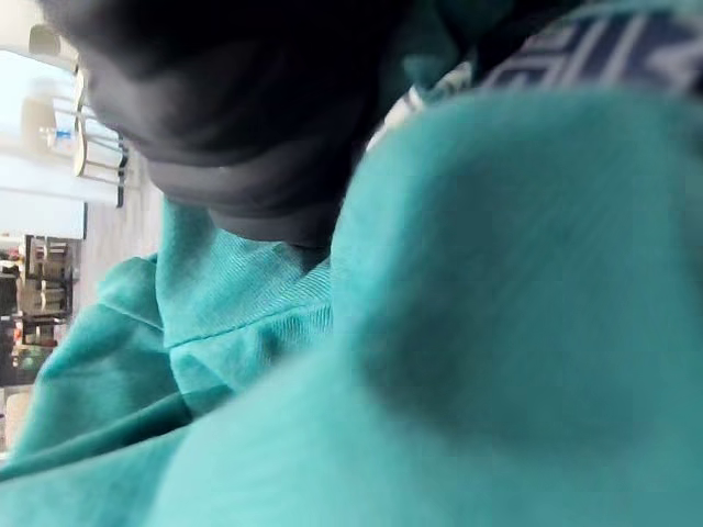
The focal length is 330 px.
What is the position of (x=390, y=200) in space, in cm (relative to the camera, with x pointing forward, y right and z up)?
(4.3, 0.6, 1.0)

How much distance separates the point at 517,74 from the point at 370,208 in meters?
0.029

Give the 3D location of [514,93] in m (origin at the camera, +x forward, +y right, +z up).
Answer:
(0.042, 0.022, 0.023)

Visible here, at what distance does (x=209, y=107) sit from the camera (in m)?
0.071

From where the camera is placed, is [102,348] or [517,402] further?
[102,348]

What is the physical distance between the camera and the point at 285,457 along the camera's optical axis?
1.54 inches

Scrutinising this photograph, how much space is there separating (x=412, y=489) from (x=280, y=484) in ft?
0.049

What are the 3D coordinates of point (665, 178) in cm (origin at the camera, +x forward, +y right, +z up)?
(3.6, 3.6, 1.1)

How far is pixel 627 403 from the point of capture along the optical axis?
3.4cm

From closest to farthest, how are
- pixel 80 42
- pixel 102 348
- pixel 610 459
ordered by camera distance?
pixel 610 459 → pixel 80 42 → pixel 102 348

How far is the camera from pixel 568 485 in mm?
32

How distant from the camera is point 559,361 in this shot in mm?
37

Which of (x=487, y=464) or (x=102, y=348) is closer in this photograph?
(x=487, y=464)

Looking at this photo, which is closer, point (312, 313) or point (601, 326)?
point (601, 326)

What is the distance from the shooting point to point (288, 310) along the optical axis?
69mm

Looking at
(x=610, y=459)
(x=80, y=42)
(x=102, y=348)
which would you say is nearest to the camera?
(x=610, y=459)

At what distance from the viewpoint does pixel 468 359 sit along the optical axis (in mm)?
39

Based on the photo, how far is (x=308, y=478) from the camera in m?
0.037

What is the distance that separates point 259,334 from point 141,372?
4.2 cm

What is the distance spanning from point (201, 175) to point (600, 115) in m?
0.072

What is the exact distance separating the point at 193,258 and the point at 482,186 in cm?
7.3

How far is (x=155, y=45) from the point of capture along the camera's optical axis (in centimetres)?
6.4
